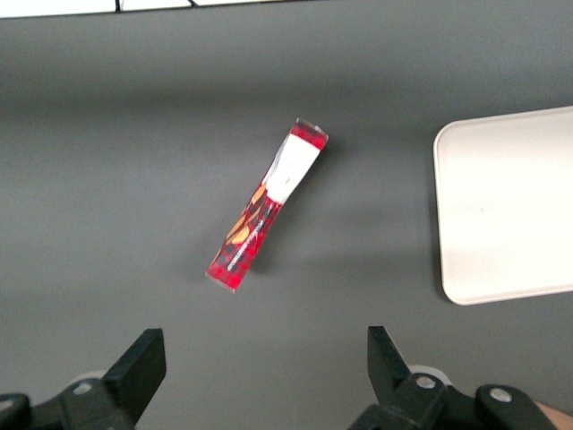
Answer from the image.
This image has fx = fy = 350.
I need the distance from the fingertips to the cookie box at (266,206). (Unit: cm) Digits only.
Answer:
23.3
